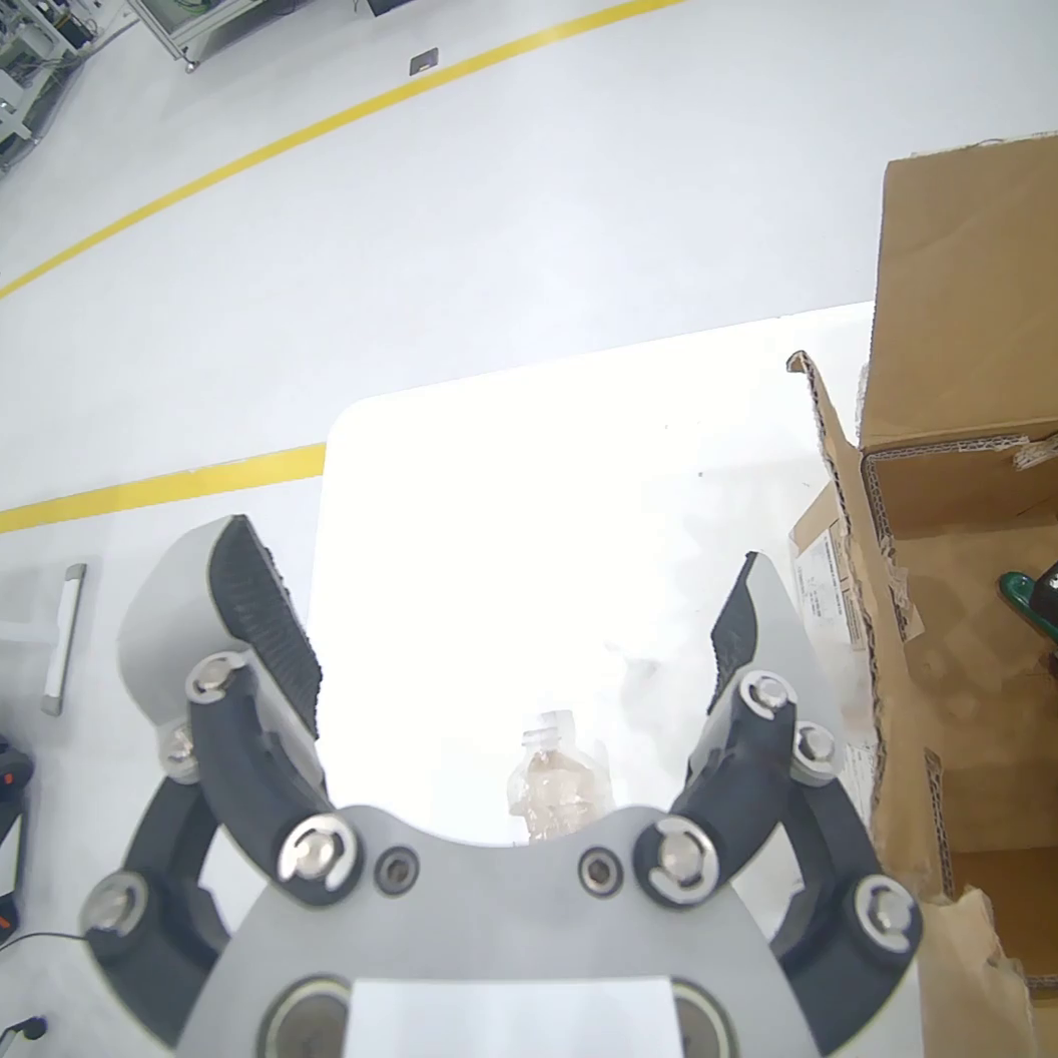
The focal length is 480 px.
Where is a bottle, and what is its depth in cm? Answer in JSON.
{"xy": [558, 787], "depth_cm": 37.9}
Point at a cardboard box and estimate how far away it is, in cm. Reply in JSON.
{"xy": [1013, 402], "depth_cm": 20.5}
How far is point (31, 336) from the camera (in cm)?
206.4
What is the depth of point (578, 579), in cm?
41.8
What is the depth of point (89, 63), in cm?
291.6
